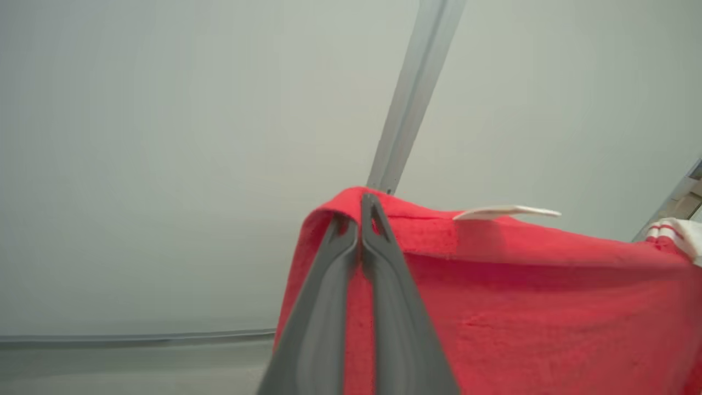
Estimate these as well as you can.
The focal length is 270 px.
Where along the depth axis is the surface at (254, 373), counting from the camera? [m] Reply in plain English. Looking through the camera, the surface at (254, 373) is about 0.366 m away.
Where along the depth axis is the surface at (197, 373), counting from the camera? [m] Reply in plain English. Looking through the camera, the surface at (197, 373) is about 0.338 m away.
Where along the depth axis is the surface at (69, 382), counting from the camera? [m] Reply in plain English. Looking through the camera, the surface at (69, 382) is about 0.293 m away.
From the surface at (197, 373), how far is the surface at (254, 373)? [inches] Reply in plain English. As the crow flies, the surface at (197, 373) to the surface at (254, 373) is 2.9 in.
